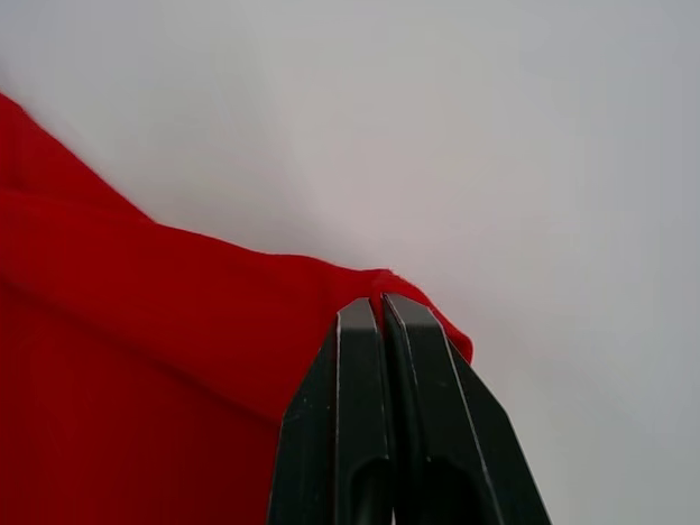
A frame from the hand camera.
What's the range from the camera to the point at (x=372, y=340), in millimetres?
71
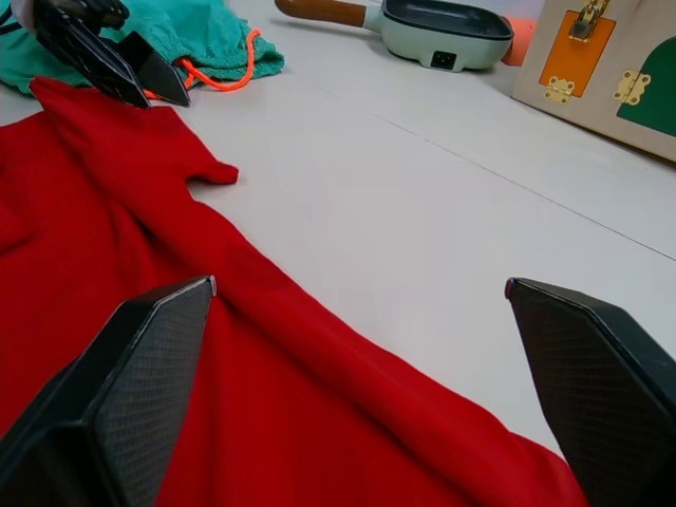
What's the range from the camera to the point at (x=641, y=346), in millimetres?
63
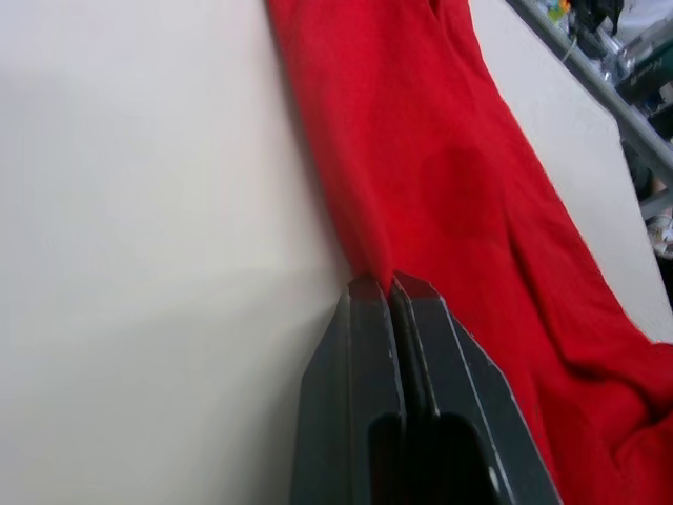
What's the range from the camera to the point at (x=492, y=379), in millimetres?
63
